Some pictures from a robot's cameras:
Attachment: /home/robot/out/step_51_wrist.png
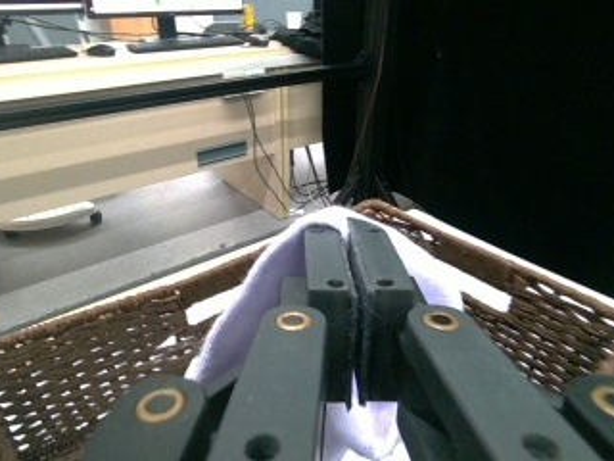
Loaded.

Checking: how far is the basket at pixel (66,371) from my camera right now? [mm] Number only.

308

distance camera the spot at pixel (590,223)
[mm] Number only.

1152

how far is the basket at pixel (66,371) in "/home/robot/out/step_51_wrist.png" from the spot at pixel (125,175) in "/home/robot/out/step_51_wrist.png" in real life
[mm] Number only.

1269

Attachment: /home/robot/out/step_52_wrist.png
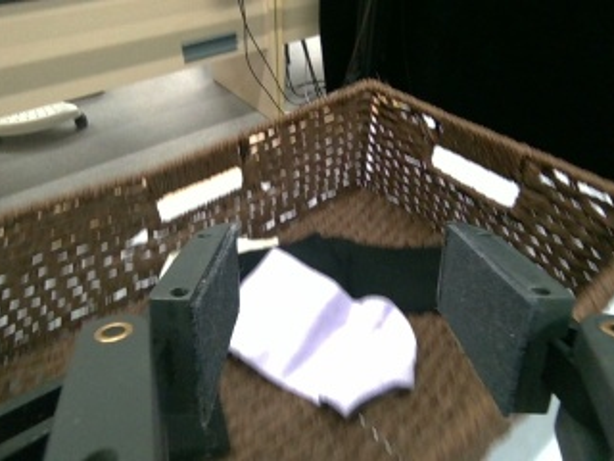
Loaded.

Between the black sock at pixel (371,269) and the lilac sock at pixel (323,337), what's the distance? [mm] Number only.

85

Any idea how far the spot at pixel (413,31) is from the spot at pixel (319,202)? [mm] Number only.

1272

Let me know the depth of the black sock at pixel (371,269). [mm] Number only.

363

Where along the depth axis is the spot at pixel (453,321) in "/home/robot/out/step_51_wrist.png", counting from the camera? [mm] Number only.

72

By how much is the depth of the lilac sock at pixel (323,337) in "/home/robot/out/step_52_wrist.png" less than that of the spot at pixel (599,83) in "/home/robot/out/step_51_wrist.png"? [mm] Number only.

733

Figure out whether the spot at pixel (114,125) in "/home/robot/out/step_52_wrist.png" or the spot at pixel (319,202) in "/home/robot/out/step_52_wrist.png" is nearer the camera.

spot at pixel (319,202) in "/home/robot/out/step_52_wrist.png"

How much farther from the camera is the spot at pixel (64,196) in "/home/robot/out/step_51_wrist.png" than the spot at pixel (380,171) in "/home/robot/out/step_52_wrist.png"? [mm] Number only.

929

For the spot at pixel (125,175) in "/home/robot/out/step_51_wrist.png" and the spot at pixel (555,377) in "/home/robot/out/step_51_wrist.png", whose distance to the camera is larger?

spot at pixel (125,175) in "/home/robot/out/step_51_wrist.png"

